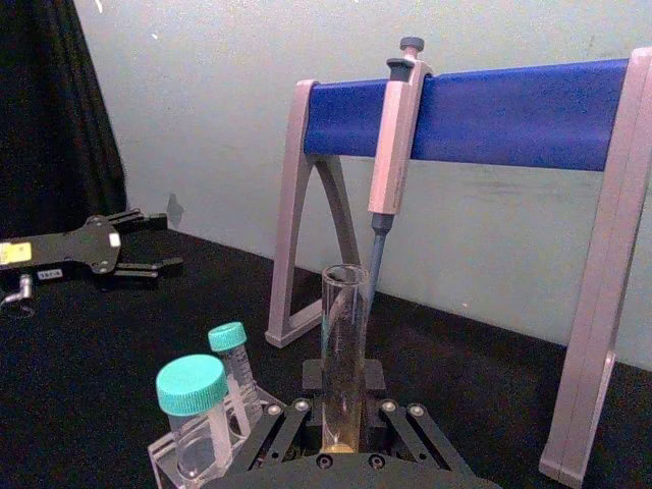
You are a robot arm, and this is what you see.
Q: Which is farther away in this picture, the spot at (52, 427) or the spot at (295, 323)? Answer in JSON.
A: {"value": "spot at (295, 323)"}
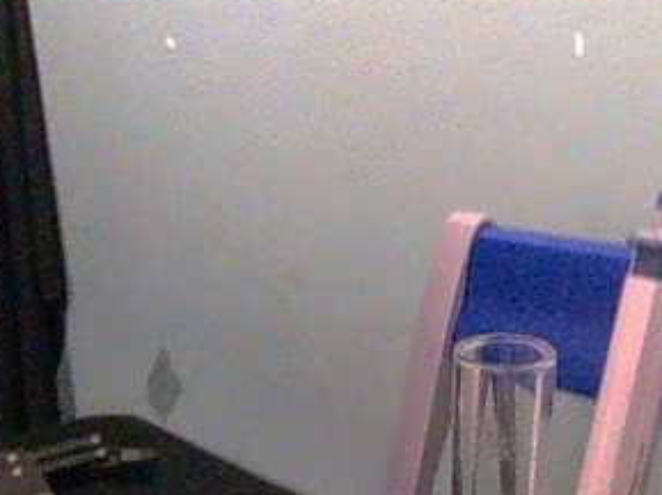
Q: Which is farther away in this picture, the spot at (44, 44) or the spot at (395, 262)? Answer in JSON.
A: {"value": "spot at (44, 44)"}
